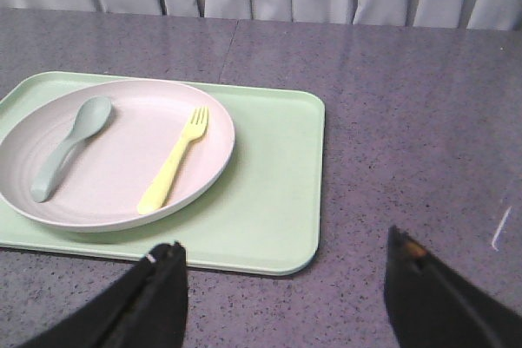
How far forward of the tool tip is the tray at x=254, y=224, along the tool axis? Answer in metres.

0.237m

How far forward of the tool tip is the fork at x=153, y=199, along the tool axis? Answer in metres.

0.252m

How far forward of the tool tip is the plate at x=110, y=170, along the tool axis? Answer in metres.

0.300m

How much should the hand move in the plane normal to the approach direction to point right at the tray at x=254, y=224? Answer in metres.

0.024m left, 0.122m down

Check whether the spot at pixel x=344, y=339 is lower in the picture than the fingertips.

yes

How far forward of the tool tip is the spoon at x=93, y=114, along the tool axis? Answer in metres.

0.377m

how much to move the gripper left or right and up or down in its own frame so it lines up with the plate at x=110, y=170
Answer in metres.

0.171m left, 0.097m down

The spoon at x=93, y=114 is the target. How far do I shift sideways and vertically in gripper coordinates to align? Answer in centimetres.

21.4cm left, 5.9cm down

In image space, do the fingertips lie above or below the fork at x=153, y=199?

below

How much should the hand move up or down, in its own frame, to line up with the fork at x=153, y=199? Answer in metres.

0.105m down

